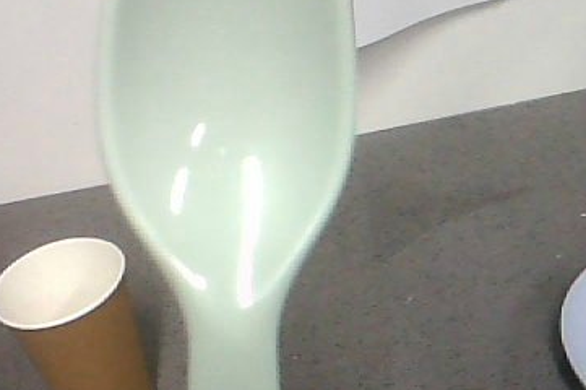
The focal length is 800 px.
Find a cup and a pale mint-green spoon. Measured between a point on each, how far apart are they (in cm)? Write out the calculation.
Cup: pixel (64, 301), depth ≈ 56.5 cm
Pale mint-green spoon: pixel (226, 90), depth ≈ 13.2 cm
Difference across the image ≈ 12.3 cm
Depth difference = 56.5 - 13.2 = 43.3 cm
Straight-line distance = √(difference across the image² + depth difference²) = √(12.3² + 43.3²) = 45.0 cm
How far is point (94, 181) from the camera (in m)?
0.867
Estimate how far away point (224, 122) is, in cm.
13.1
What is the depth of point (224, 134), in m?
0.131
